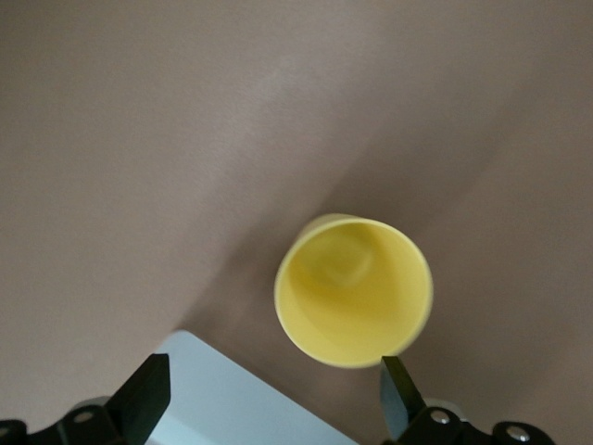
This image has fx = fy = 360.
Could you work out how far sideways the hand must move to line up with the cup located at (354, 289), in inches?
Right 1.9 inches

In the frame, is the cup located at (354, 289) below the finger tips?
No

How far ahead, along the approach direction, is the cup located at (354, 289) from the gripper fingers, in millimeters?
90 millimeters

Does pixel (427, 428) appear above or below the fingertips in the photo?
Below

